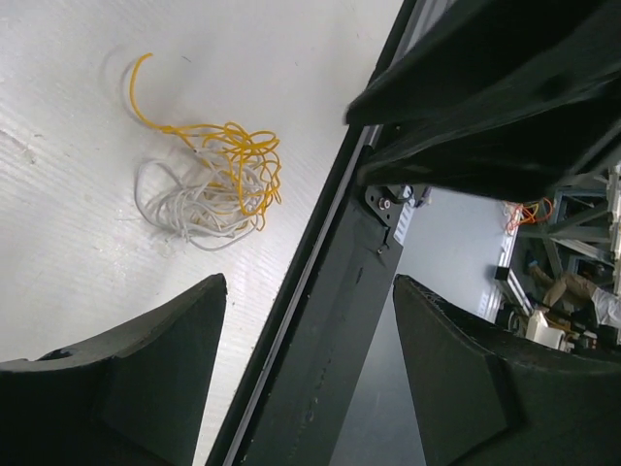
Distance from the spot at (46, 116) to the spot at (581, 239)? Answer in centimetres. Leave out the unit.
440.7
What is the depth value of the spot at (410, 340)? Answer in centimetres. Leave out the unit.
12.2
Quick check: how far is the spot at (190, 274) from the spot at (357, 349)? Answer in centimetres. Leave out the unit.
23.5
